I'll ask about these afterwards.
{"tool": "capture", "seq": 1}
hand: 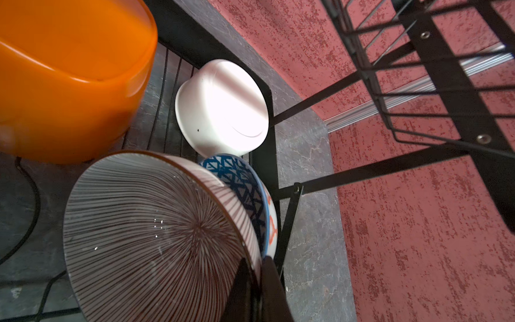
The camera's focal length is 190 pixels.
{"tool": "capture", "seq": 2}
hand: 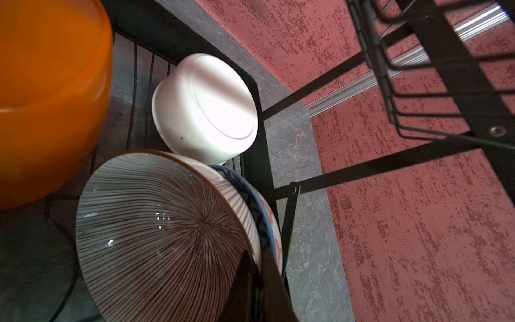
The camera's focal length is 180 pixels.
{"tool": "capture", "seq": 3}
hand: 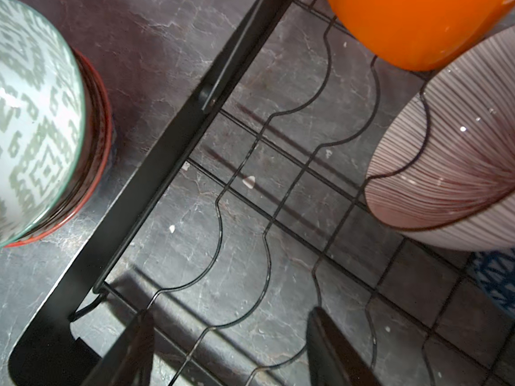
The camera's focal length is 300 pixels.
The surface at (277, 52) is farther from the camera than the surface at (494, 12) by 64 mm.
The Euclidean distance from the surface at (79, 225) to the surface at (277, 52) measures 189 mm.
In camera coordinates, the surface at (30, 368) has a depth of 134 mm.
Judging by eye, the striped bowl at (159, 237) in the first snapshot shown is 135 mm from the camera.
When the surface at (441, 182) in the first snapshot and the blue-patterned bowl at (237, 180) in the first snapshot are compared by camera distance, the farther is the surface at (441, 182) in the first snapshot.
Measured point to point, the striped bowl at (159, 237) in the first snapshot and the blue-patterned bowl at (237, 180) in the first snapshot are 80 mm apart.
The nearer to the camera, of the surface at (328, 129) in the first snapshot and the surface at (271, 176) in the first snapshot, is the surface at (271, 176) in the first snapshot.
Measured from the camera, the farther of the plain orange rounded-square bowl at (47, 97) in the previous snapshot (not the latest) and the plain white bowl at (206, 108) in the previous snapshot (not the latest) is the plain white bowl.
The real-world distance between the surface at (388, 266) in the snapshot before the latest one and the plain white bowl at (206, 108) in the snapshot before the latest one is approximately 586 mm.
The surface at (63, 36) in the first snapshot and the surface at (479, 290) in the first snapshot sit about 676 mm from each other.
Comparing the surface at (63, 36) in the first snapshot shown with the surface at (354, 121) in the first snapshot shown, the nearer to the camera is the surface at (63, 36) in the first snapshot shown.
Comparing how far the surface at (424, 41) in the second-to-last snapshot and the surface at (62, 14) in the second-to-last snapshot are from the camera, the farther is the surface at (424, 41) in the second-to-last snapshot.
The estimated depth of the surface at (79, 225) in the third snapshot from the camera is 207 mm.
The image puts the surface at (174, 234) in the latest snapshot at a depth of 209 mm.
